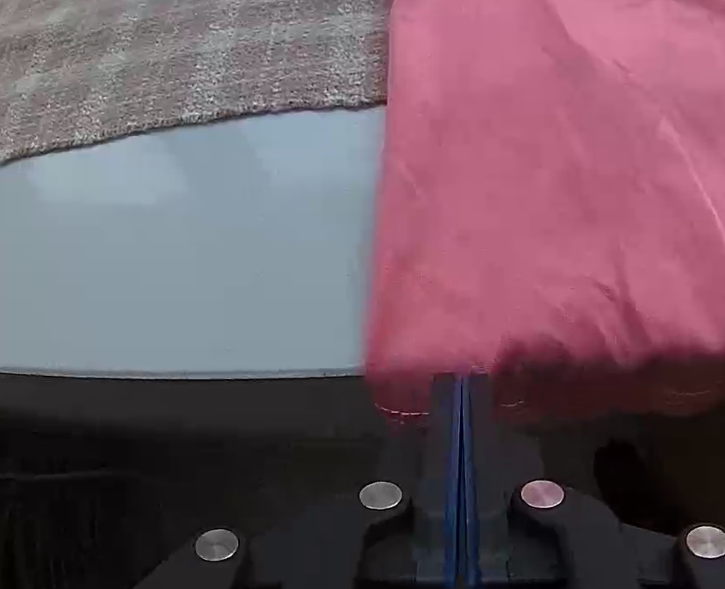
### Kindly provide the distance between the pink T-shirt @ 644,53 and point 304,298. Roughly is fine.
135 mm

### Tell me the distance from the camera to the pink T-shirt @ 644,53. Roughly is fine.
145 mm

### How much distance separates the camera from point 506,239? Roughly is fine.
135 mm

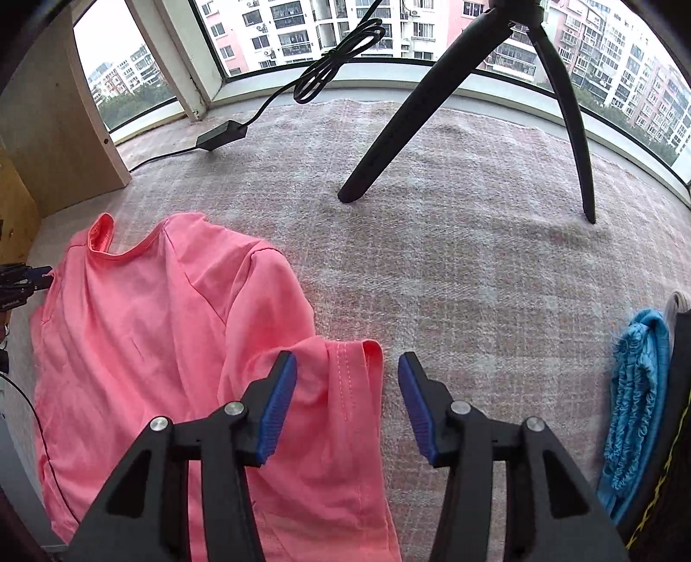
### Kindly provide the distance between the black tripod @ 451,71 and point 363,473. Roughly is fine.
211 mm

### Tell me the distance from the camera to the black tripod @ 451,71. Roughly is fine.
96 mm

### How much distance separates the camera from point 198,428? Roughly is fine.
70 mm

